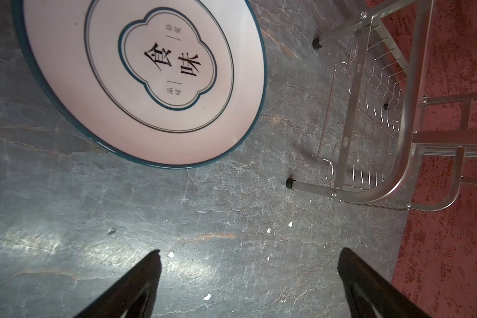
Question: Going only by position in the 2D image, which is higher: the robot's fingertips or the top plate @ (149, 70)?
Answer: The top plate @ (149, 70)

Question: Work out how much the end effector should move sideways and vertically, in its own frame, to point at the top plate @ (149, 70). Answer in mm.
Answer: 93 millimetres left and 79 millimetres up

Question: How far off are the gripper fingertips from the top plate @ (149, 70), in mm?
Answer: About 171 millimetres

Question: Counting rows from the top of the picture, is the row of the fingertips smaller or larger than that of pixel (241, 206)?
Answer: Larger

